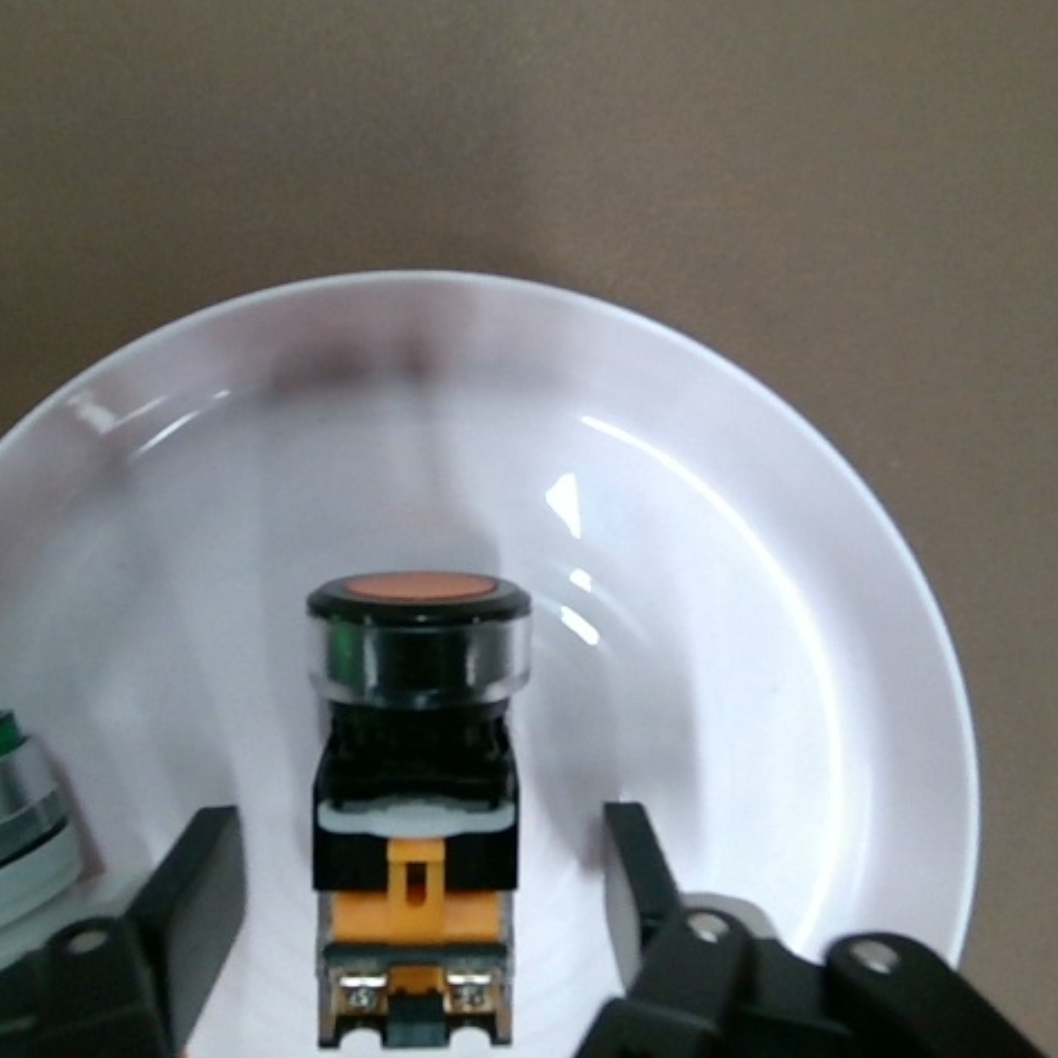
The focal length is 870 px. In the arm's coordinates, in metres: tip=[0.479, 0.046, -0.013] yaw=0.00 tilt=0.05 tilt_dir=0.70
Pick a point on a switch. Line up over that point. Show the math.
Switch: pixel (417, 817)
Spot straight below the gripper: (420, 839)
Gap right in the image ≈ 0.001 m
Gap up in the image ≈ 0.023 m
Image right, in the arm's axes = (cos(yaw), sin(yaw)) = (cos(0.00), sin(0.00)) = (1.000, 0.000)
Image up, in the arm's axes = (-sin(yaw), cos(yaw)) = (0.000, 1.000)
Move = gap right * image right + gap up * image up = 0.001 * (1.000, 0.000) + 0.023 * (0.000, 1.000) = (0.001, 0.023) m
Goal = tip + move = (0.479, 0.046) + (0.001, 0.023) = (0.480, 0.069) m
Length of the move = sqrt(0.001^2 + 0.023^2) = 0.023 m
Already lined up (within 0.02 m)? 0.023 >= 0.02, so no
